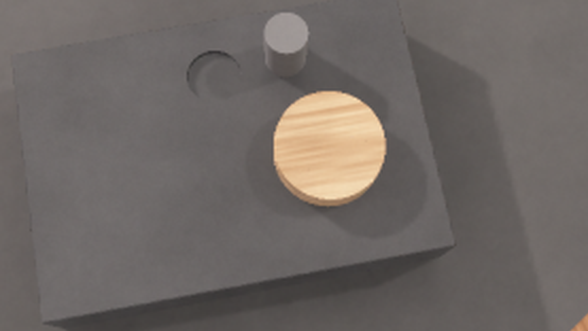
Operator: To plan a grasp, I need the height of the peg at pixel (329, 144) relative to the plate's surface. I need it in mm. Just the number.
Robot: 14
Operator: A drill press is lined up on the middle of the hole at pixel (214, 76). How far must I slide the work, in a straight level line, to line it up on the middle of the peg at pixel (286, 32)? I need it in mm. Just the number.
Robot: 31
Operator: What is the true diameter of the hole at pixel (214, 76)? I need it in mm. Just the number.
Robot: 23
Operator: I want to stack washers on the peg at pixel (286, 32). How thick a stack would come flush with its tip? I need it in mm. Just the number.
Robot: 27
